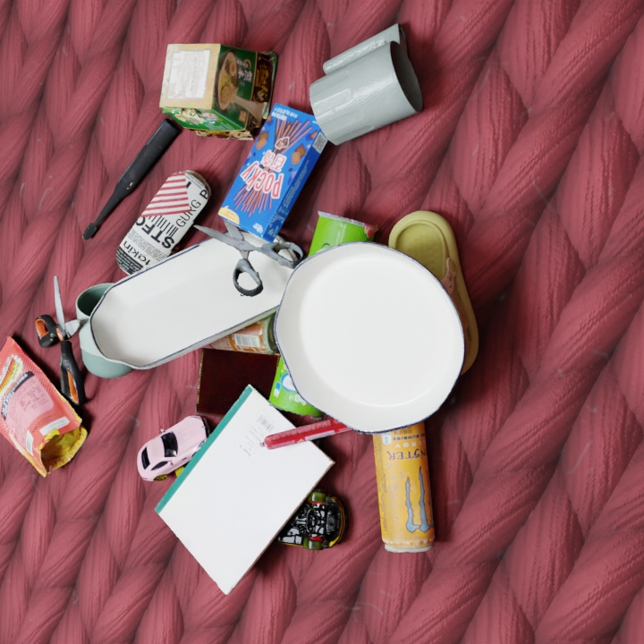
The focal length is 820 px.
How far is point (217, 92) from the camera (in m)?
0.968
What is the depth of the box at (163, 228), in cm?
109.8
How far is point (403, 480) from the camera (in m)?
0.886
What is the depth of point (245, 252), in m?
1.001
